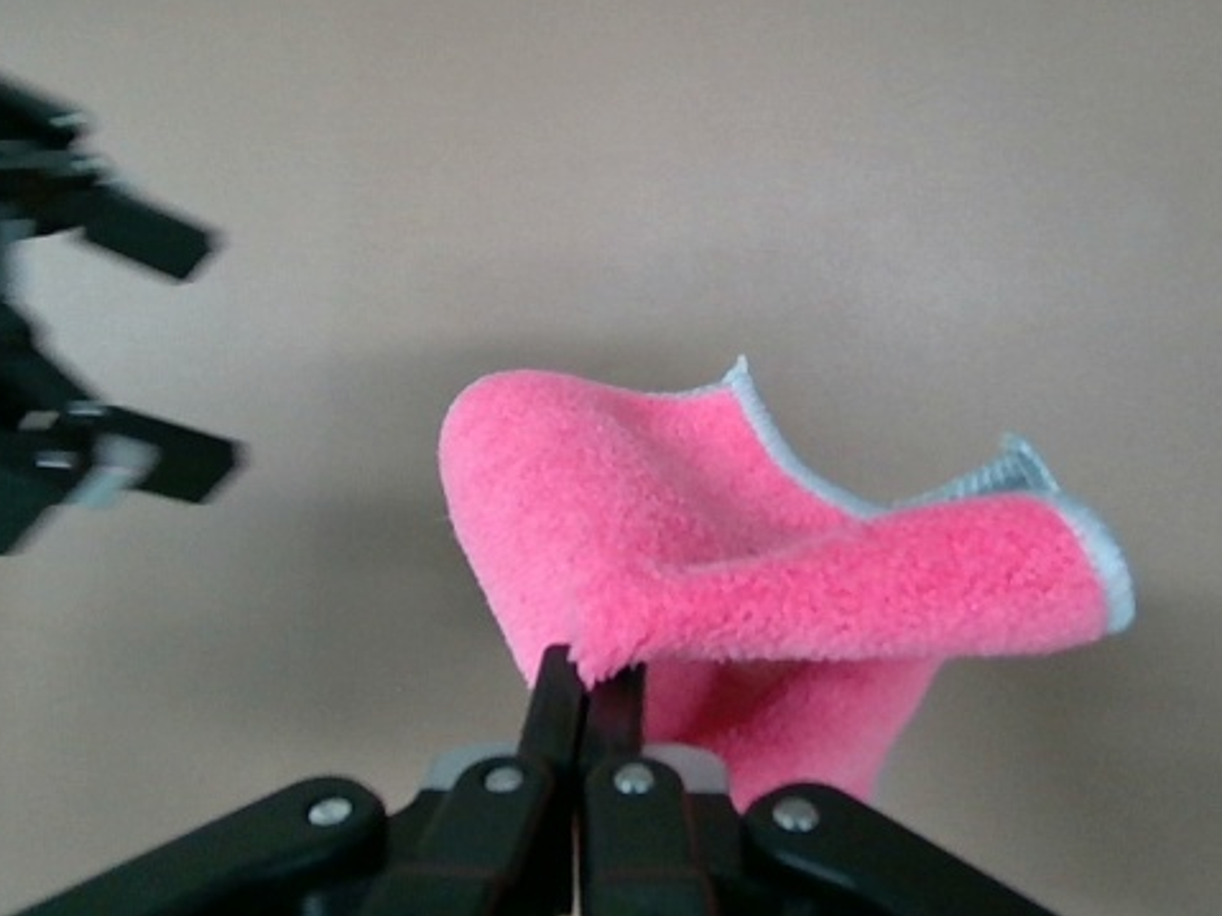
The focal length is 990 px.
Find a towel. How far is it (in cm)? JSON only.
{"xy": [649, 529], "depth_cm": 17.4}
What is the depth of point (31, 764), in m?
0.638
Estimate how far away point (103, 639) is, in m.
0.628
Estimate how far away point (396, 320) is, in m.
0.575
